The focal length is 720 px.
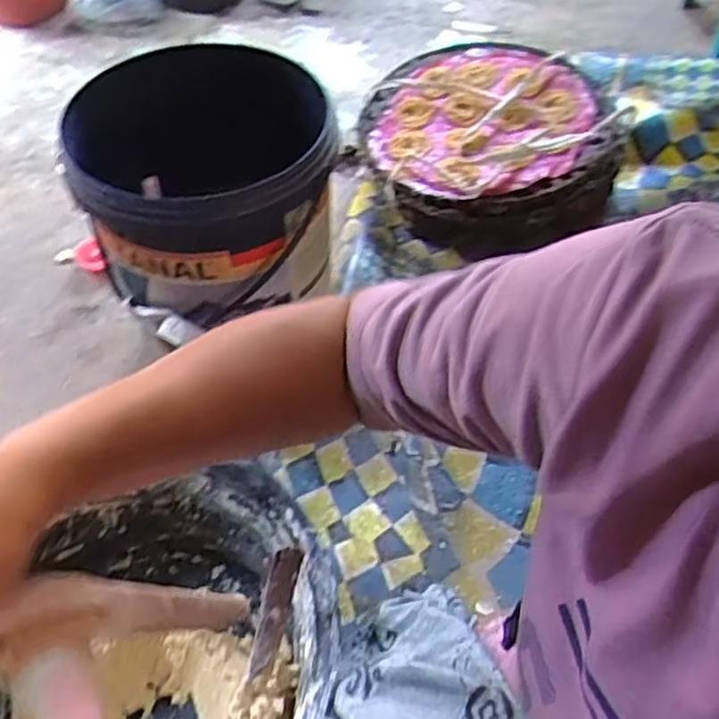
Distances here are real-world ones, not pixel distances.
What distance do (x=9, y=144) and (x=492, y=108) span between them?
933mm

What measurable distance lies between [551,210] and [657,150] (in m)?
0.366

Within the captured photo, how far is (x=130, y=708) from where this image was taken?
75.2 cm

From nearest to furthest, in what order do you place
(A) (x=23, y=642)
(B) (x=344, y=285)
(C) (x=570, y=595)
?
(A) (x=23, y=642)
(C) (x=570, y=595)
(B) (x=344, y=285)

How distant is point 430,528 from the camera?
878mm

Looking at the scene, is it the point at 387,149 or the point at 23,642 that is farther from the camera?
the point at 387,149

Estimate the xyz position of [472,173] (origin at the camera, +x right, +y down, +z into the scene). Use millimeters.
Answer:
(177, -292, 1126)

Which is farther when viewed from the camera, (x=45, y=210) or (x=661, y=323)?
(x=45, y=210)

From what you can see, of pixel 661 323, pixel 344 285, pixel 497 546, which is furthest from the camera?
pixel 344 285

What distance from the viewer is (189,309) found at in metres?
0.837

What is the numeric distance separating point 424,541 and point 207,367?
1.900ft

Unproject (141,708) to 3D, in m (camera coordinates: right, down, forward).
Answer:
(-0.229, 0.367, 0.754)

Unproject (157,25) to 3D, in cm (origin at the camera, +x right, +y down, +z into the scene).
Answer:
(-45.7, -75.5, 161.9)

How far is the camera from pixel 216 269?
2.588 feet

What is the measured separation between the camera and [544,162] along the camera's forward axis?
3.722 ft

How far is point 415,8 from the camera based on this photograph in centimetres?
166.3

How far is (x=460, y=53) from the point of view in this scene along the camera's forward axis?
129.7 cm

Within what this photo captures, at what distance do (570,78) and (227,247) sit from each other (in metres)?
0.812

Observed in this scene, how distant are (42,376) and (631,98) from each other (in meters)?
1.139

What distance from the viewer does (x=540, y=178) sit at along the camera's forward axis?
1.127 m

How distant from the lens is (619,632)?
287 mm

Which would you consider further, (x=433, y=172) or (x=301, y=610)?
(x=433, y=172)

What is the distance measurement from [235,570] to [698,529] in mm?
664
